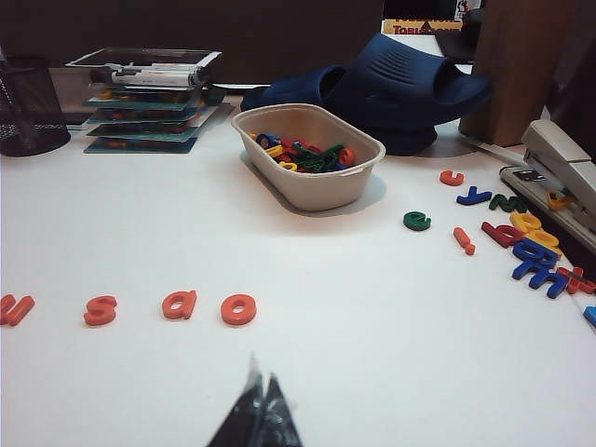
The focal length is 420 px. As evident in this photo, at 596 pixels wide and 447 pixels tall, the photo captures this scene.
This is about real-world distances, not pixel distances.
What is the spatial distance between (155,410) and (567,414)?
0.226 metres

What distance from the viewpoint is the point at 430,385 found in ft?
0.815

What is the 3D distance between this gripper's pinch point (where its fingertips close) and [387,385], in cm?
17.3

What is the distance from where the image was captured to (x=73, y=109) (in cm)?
65.7

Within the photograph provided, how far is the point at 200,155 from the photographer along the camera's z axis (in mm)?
516

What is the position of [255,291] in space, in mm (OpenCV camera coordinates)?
(-36, 51, 316)

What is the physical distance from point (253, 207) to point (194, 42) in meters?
0.373

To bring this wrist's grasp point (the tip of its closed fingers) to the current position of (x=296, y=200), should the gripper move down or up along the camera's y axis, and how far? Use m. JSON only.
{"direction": "up", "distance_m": 0.057}

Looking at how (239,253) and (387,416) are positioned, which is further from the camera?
(239,253)

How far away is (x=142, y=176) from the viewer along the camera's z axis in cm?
47.0

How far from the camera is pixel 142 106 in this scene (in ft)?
1.750

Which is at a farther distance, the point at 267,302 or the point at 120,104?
the point at 120,104

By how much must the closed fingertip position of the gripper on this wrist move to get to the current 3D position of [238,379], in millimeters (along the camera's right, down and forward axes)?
(-29, 56, 156)

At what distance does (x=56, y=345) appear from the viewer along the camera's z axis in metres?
0.274

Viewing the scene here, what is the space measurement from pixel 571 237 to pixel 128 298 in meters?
0.364

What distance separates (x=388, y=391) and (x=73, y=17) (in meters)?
0.684

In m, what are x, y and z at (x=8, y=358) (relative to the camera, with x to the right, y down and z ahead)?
(-0.184, 0.086, 0.265)

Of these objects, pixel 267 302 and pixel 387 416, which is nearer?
pixel 387 416

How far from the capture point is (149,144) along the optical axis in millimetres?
535

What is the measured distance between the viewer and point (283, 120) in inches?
20.45

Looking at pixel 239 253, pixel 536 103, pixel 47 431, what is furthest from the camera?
pixel 536 103

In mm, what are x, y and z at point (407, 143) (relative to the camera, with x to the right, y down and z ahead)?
(123, -93, 501)

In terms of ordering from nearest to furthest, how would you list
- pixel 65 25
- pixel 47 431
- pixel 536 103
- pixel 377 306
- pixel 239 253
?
pixel 47 431 < pixel 377 306 < pixel 239 253 < pixel 536 103 < pixel 65 25

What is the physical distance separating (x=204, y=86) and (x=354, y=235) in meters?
0.364

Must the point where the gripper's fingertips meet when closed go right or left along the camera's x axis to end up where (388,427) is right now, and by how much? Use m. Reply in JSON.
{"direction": "right", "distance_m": 0.054}

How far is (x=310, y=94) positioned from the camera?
20.61 inches

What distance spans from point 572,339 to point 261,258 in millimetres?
226
